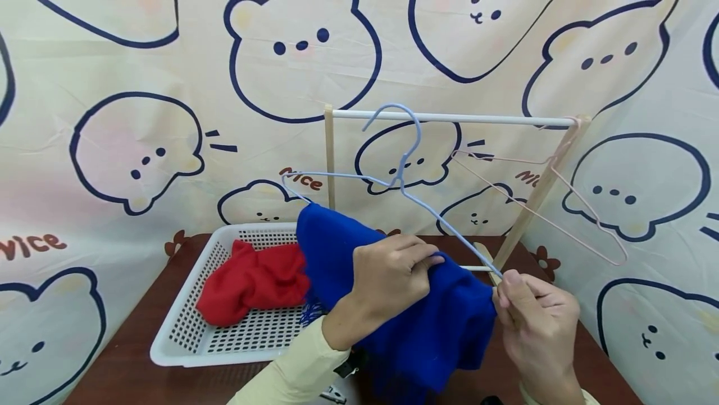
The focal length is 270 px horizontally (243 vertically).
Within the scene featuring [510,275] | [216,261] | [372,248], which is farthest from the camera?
[216,261]

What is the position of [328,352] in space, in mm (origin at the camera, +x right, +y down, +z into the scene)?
(-38, 168, 271)

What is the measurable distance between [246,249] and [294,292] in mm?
170

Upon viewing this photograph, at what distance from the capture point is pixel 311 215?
402 millimetres

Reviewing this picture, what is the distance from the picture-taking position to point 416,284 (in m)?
0.289

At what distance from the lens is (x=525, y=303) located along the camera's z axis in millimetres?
251

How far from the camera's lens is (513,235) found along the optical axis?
0.618m

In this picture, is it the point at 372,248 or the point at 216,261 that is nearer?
the point at 372,248

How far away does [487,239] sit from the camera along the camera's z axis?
844 mm

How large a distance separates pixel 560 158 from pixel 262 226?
67.3 centimetres

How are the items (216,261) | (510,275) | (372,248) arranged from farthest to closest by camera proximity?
1. (216,261)
2. (372,248)
3. (510,275)

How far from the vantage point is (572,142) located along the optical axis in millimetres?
463

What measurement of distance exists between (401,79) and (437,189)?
34.0cm

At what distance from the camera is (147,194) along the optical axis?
0.564 m

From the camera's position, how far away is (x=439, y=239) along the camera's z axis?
835 mm

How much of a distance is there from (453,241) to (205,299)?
679 millimetres

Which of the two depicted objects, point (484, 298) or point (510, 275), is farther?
point (484, 298)

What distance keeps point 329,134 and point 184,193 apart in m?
0.481

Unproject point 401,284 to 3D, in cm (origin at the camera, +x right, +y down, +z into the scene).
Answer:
(3.7, 9.4, 27.7)

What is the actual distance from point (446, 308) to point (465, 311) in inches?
0.89

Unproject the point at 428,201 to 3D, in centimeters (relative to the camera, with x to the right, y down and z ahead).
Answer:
(17.4, -0.4, 75.1)

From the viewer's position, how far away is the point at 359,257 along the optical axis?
12.34 inches
